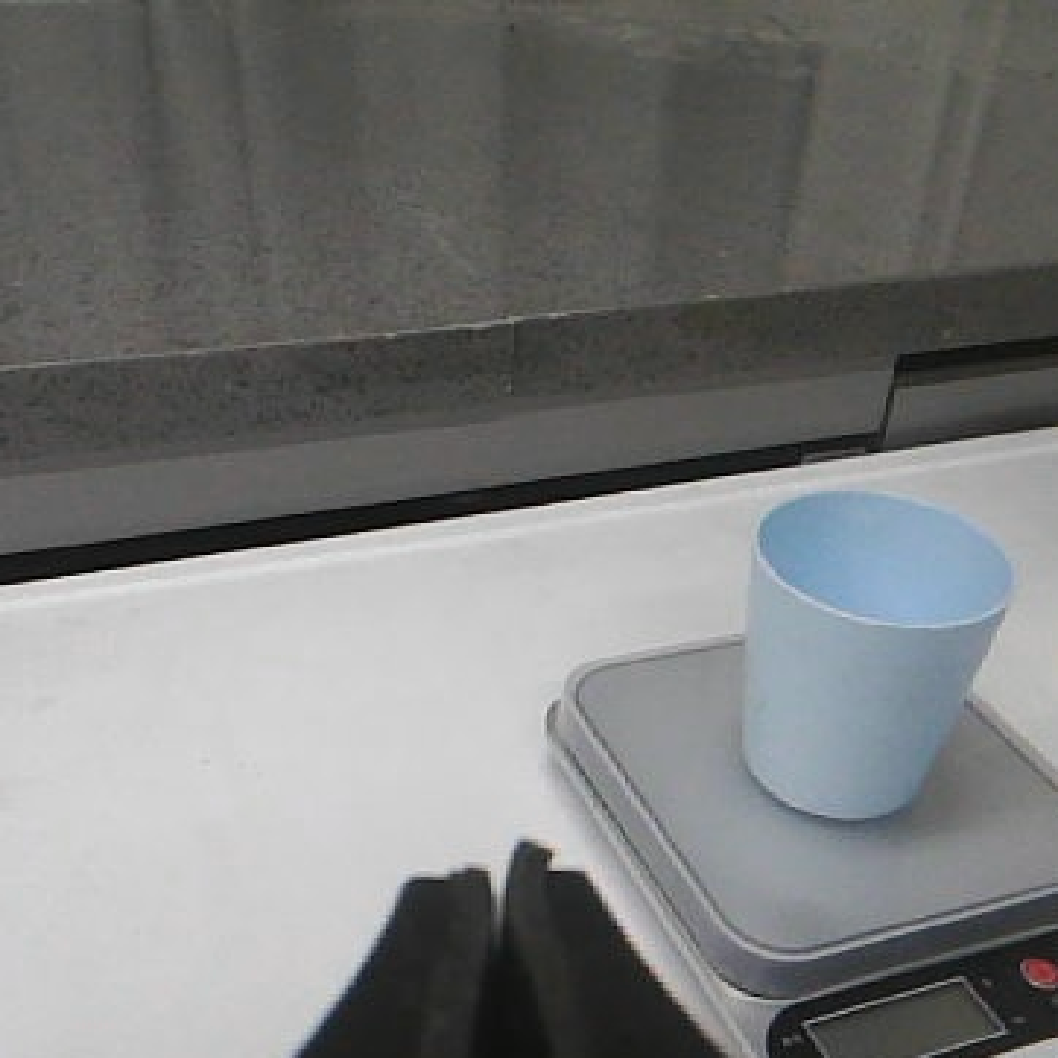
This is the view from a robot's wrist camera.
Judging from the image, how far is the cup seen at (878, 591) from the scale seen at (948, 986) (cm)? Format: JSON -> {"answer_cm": 12.3}
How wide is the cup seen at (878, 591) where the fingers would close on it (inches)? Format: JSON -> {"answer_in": 2.5}
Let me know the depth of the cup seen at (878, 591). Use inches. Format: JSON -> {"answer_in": 18.0}
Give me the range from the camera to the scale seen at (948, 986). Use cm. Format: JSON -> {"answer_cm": 41.6}
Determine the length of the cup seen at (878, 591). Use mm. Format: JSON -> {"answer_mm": 101}
